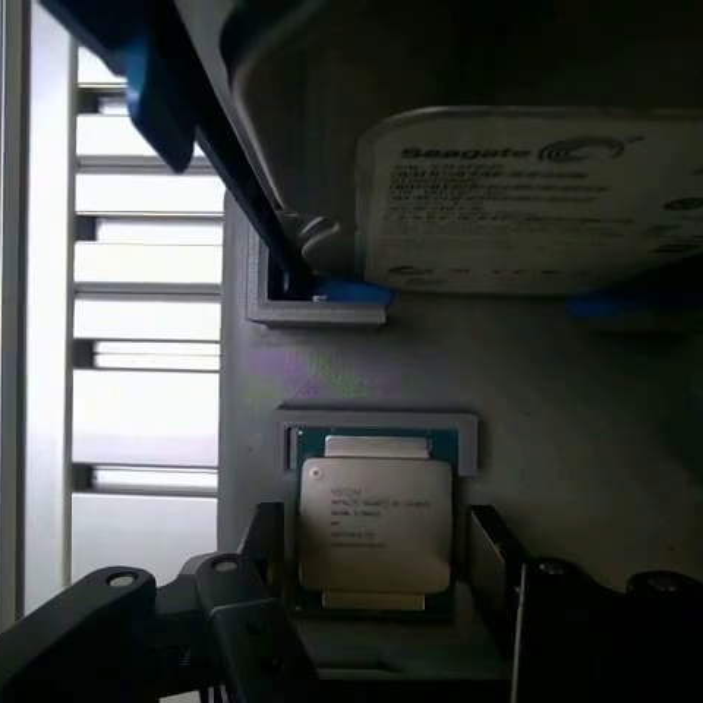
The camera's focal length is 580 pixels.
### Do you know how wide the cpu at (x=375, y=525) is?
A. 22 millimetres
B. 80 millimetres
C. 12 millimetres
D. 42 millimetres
D.

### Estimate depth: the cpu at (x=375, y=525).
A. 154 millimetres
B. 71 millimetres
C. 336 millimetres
A.

